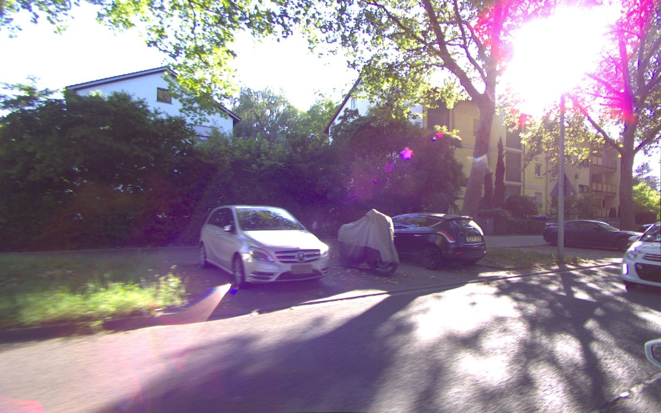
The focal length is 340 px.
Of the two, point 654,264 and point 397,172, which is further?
point 397,172

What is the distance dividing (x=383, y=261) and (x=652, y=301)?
16.2 feet

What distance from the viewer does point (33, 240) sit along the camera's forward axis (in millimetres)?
10641

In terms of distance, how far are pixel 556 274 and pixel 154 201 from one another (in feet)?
41.2

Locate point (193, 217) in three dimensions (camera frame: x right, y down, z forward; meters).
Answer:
(-5.32, 0.30, 12.98)

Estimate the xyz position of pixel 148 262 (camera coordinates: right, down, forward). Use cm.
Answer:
(-426, 119, 785)

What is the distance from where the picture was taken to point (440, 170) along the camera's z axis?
649 inches

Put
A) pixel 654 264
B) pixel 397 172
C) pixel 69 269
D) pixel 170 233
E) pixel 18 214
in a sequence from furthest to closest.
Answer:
1. pixel 397 172
2. pixel 170 233
3. pixel 18 214
4. pixel 654 264
5. pixel 69 269

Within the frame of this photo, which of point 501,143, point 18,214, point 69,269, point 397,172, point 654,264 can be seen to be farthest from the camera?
point 501,143

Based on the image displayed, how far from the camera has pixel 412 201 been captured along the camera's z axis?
20.7 metres

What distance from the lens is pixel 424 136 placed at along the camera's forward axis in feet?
55.8

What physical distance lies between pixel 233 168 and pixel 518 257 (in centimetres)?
1126

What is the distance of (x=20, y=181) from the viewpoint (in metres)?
10.6

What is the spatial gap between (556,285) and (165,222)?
12.2 meters

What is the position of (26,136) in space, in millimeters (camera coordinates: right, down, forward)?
(-8654, -1973, 9570)

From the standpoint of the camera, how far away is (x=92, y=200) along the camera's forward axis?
442 inches

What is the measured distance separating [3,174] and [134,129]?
3.71m

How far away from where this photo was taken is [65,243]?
37.0 ft

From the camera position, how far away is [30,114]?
420 inches

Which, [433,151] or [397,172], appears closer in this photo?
[397,172]

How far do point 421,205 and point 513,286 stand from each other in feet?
54.6

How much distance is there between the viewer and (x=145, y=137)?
1180cm

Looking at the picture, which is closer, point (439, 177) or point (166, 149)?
point (166, 149)
